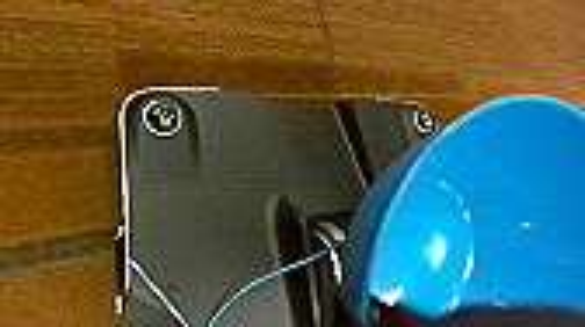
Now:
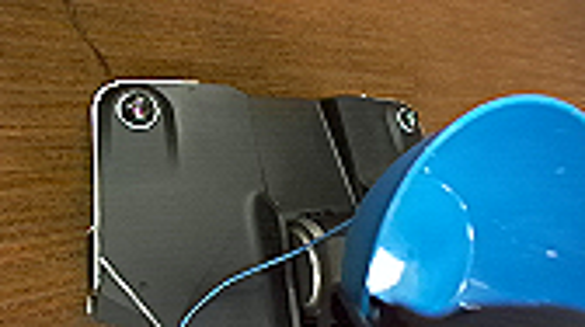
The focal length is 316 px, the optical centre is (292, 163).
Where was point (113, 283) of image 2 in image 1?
[142, 284]
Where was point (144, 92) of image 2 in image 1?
[168, 99]
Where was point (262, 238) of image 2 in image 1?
[284, 241]
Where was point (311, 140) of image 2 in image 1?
[329, 144]
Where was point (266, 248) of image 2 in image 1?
[287, 251]
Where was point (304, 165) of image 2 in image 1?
[323, 169]
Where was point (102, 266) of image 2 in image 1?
[133, 269]
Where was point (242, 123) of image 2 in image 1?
[262, 129]
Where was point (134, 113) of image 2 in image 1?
[159, 120]
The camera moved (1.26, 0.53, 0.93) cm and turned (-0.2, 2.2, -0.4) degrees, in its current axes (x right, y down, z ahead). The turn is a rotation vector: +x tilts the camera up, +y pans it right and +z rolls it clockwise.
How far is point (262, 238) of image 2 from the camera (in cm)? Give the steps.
Same point in image 1: (284, 241)
Lens distortion: small
With the camera's turn undone = (284, 241) rotated by (0.2, -2.2, 0.4) degrees = (271, 240)
Parallax in x = 271 − 262 = 9 px, too small to triangulate
Estimated depth ≈ 45.4 cm
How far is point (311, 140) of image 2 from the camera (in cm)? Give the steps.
Same point in image 1: (329, 144)
Lens distortion: small
With the camera's turn undone = (329, 144) rotated by (0.2, -2.2, 0.4) degrees = (317, 143)
Parallax in x = 317 − 311 = 6 px, too small to triangulate
Estimated depth ≈ 62.9 cm
